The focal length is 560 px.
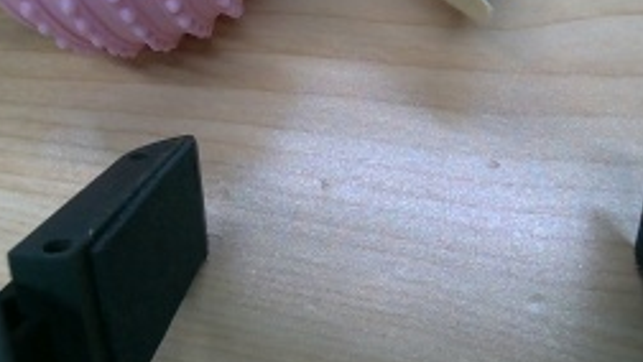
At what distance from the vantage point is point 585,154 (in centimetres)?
10.6

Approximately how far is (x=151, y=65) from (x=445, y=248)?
0.238 feet

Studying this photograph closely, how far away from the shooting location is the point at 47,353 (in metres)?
0.066

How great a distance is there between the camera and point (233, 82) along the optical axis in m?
0.118

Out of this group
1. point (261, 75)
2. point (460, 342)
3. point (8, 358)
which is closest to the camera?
point (8, 358)

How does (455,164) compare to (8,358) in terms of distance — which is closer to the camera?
(8,358)

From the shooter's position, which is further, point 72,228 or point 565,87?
point 565,87

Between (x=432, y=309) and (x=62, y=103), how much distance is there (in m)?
0.085

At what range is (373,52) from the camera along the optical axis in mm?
119

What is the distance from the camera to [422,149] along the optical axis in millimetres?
109

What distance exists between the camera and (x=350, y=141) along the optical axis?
11.1cm

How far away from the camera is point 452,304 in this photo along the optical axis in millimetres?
97

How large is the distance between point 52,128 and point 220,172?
36 millimetres

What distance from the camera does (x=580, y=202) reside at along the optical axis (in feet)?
0.335

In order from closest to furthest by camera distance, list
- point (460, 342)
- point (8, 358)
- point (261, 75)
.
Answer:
point (8, 358), point (460, 342), point (261, 75)

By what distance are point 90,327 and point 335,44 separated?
77 millimetres

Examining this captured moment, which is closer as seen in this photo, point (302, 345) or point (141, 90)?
point (302, 345)

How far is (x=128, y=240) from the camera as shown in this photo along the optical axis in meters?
0.070

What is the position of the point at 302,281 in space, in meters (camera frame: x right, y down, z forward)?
(-0.003, 0.018, 0.101)

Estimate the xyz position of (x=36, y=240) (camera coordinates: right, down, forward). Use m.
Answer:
(-0.031, 0.007, 0.065)

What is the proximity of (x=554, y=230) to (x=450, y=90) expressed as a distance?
1.39 inches

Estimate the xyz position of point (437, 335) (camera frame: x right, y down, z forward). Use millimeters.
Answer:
(20, 27, 96)

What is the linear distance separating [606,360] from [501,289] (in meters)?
0.021
